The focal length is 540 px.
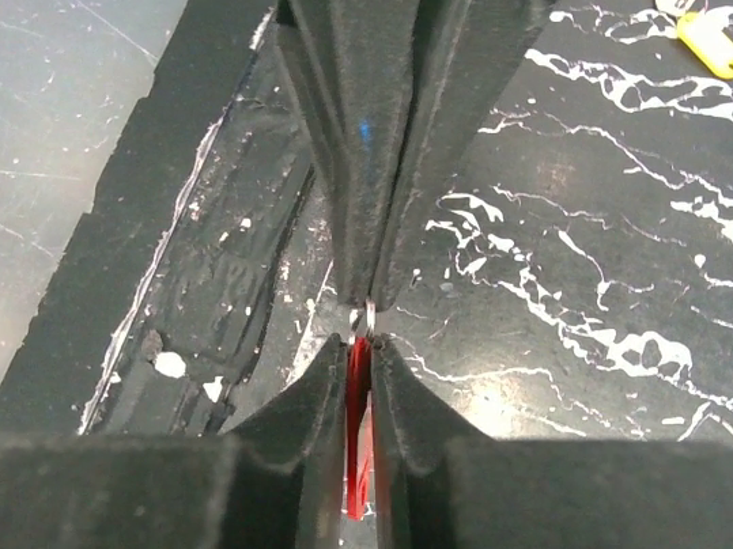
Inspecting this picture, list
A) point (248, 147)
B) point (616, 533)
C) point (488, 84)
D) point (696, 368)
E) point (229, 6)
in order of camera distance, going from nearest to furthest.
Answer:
1. point (616, 533)
2. point (488, 84)
3. point (696, 368)
4. point (248, 147)
5. point (229, 6)

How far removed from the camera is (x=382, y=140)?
0.106 m

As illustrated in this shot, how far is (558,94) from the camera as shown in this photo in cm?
32.6

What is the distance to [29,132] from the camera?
332 millimetres

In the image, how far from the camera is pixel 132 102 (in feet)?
1.095

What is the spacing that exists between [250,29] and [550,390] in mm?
287

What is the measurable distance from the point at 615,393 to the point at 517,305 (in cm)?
6.9

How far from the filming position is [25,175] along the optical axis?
1.065 ft

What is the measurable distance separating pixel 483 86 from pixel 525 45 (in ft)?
0.033

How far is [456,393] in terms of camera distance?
0.935 feet

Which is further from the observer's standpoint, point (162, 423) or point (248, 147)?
point (248, 147)

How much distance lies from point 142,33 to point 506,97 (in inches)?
9.39

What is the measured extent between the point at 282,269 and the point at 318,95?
0.187m

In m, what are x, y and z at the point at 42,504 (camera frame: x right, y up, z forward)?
(-0.019, -0.014, 0.031)

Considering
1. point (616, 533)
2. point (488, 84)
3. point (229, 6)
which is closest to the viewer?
point (616, 533)

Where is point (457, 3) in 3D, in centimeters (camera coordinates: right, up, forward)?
(1.6, 4.7, 9.2)

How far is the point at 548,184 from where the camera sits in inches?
12.28

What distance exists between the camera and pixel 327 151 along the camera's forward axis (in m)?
0.134

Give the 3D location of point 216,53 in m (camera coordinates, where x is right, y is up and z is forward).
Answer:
(-0.096, 0.141, 0.340)

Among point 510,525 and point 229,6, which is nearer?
point 510,525

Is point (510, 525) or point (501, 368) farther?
point (501, 368)

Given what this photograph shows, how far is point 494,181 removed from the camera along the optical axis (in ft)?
1.028

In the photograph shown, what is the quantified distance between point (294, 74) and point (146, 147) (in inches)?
8.62
